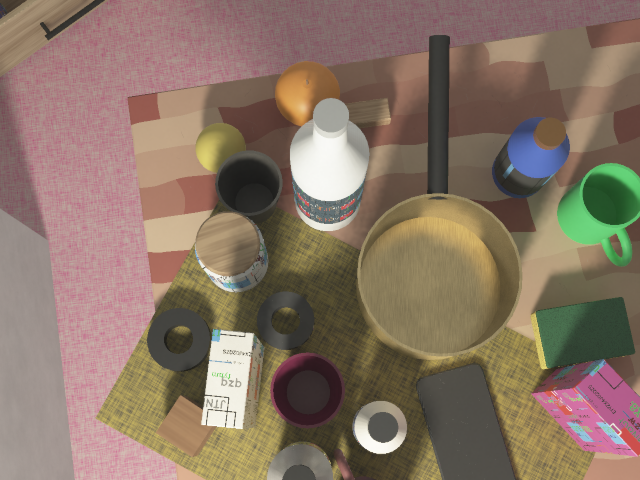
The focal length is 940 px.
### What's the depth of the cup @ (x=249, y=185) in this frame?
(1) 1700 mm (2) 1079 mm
2

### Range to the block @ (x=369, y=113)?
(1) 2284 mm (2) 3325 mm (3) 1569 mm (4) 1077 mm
4

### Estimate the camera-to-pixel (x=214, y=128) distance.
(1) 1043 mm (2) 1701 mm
1

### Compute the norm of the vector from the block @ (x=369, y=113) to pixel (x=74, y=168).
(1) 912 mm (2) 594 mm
1

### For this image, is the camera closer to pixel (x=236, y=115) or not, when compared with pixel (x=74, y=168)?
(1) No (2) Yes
2

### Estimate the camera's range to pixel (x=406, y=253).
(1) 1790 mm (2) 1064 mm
2

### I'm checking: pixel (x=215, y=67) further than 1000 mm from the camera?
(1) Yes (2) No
1

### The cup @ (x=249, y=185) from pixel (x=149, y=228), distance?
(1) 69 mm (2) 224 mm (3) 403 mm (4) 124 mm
4

